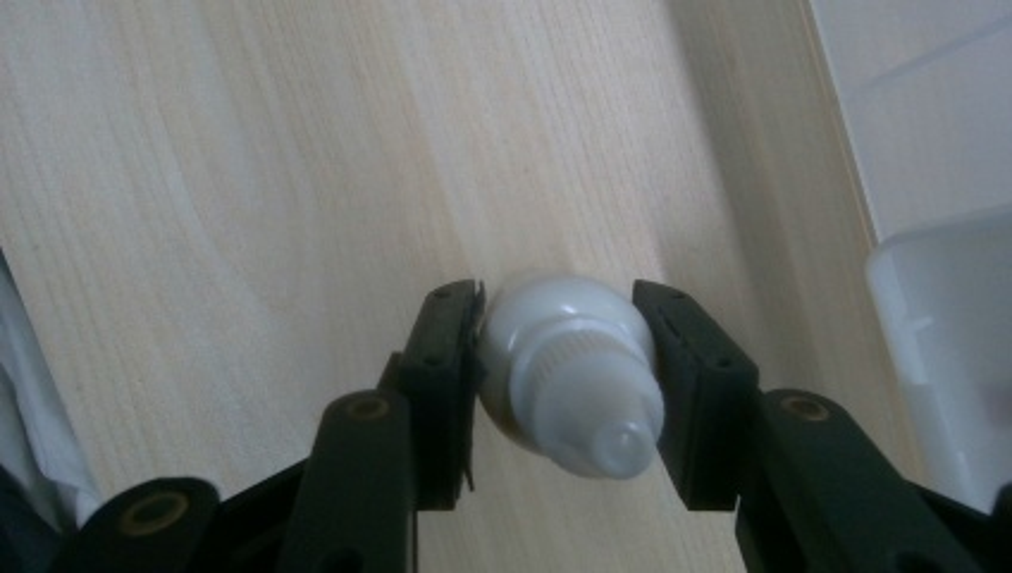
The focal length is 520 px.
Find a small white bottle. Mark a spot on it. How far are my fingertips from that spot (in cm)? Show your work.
Where the fingertips would meet: at (546, 316), depth ≈ 11.2 cm
Small white bottle: at (571, 390), depth ≈ 7.2 cm
Forward = object depth − fingertip depth = 7.2 − 11.2 = -4.0 cm
Right of the fingertips ≈ 0.0 cm
Down from the fingertips ≈ 0.8 cm
Straight-line distance = √(forward² + right² + down²) = √((-4.0)² + 0.0² + 0.8²) = 4.1 cm
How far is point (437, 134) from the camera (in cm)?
12.8
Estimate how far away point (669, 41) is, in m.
0.129
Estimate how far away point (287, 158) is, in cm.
12.7
